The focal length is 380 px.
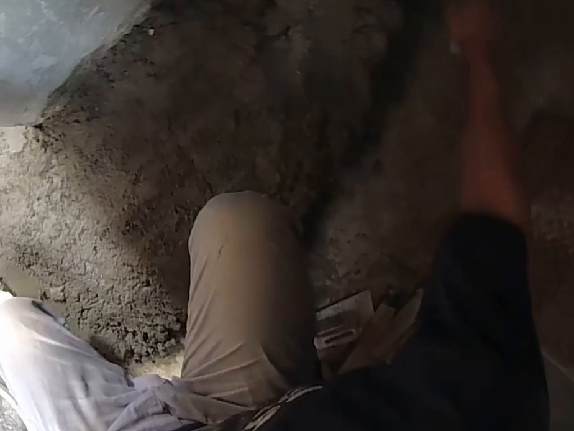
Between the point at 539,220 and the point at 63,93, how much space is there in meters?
0.89

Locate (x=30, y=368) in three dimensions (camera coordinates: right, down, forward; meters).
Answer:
(-0.359, 0.234, 0.433)

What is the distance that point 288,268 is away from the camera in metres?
0.44

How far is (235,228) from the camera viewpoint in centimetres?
41.8

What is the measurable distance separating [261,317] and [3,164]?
549 mm

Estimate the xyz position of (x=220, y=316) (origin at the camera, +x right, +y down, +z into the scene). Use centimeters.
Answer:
(-7.5, 11.8, 43.0)

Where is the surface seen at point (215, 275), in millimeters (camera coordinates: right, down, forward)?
(-80, 69, 429)

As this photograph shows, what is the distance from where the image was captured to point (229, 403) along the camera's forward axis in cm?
43.6

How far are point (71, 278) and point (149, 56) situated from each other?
438 millimetres

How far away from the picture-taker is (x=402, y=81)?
705 mm

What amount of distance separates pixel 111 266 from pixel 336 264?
0.44 meters

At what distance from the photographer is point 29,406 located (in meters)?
0.41

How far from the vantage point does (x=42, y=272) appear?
621mm

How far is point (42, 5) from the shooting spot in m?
0.28

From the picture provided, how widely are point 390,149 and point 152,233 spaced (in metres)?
0.49

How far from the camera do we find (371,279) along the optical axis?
0.80 m

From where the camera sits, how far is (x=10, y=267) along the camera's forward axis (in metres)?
0.61
